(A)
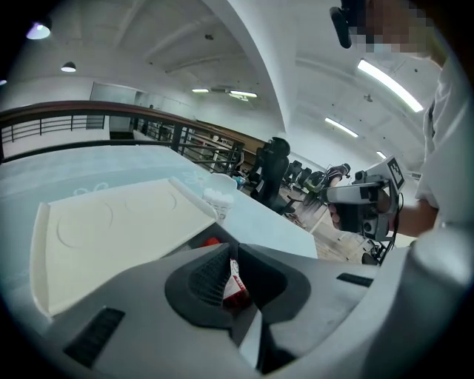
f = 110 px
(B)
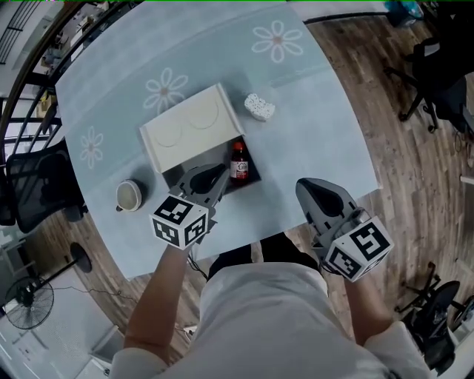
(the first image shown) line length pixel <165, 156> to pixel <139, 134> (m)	5.25
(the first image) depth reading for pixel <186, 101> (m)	5.19
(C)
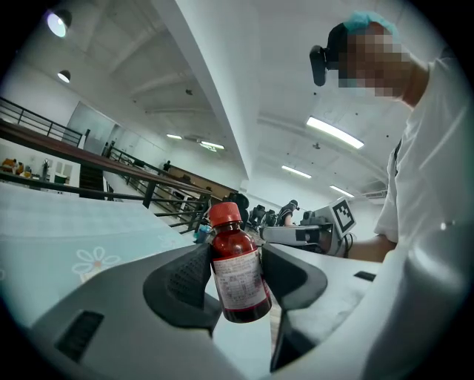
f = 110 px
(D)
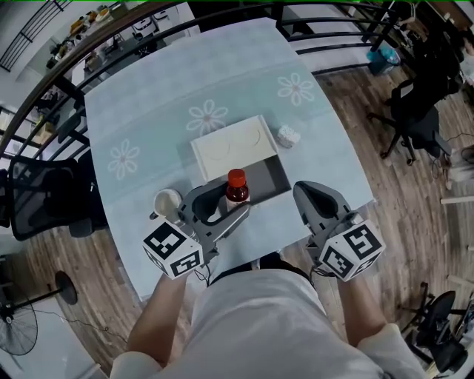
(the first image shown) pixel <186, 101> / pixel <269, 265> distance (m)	7.81
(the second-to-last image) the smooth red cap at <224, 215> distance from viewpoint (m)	0.10
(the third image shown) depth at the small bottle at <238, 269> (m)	0.08
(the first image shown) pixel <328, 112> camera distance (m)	2.80
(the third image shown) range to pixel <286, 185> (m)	5.08
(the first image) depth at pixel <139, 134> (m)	3.55
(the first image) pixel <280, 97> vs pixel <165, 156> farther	pixel <280, 97>
